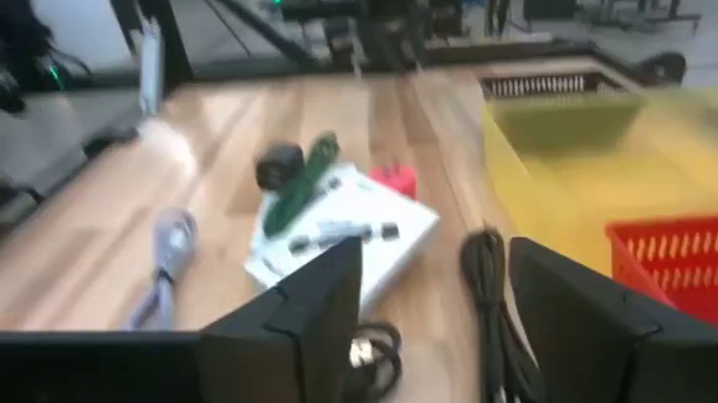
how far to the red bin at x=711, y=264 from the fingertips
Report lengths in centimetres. 23.8
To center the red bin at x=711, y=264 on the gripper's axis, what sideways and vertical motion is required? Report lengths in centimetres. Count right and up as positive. [18.6, -8.2]
